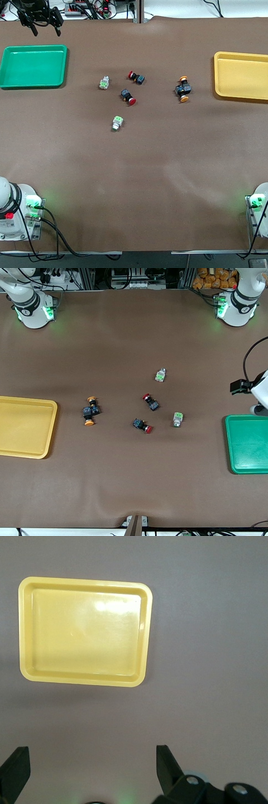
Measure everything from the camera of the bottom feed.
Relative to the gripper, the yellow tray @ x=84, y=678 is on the left.
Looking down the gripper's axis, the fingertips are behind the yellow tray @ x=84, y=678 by 41.6 cm.
